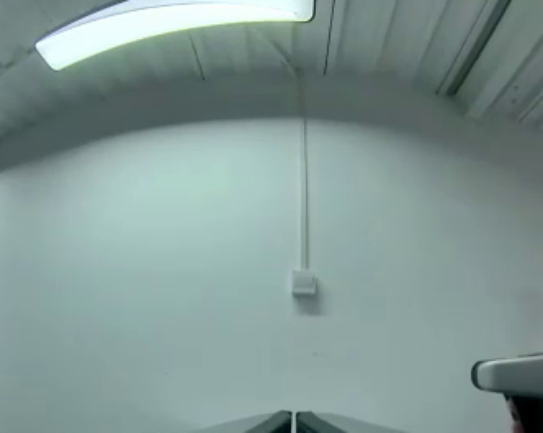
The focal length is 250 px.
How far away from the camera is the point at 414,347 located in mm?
758

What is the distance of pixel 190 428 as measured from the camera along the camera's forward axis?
2.164ft

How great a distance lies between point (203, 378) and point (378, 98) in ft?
5.373

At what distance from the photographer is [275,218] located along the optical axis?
1029mm

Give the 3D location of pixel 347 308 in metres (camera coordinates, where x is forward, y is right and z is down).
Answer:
(0.845, 0.286, 0.331)

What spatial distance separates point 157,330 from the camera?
2.772 feet

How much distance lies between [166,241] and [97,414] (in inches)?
31.91

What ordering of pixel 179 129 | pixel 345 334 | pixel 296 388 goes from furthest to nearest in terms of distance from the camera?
1. pixel 179 129
2. pixel 345 334
3. pixel 296 388

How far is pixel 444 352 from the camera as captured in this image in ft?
2.424

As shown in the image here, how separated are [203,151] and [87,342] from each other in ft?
3.352

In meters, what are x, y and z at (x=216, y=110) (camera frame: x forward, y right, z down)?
(1.353, -0.290, -0.580)

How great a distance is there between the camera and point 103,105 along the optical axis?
1515 mm

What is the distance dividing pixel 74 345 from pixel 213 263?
0.750 m

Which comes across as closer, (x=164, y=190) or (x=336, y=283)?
(x=336, y=283)

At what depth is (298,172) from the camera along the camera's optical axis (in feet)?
3.701

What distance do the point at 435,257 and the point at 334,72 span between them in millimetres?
1193

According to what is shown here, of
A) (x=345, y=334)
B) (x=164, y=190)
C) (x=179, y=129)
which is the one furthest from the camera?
(x=179, y=129)

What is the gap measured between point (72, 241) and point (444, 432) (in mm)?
1895

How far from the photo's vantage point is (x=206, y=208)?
42.22 inches

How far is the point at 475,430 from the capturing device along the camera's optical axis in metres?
0.563

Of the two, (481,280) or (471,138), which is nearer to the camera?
(481,280)

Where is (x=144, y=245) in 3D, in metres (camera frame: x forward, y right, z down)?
(1.015, -0.549, 0.105)

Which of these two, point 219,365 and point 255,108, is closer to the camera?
point 219,365
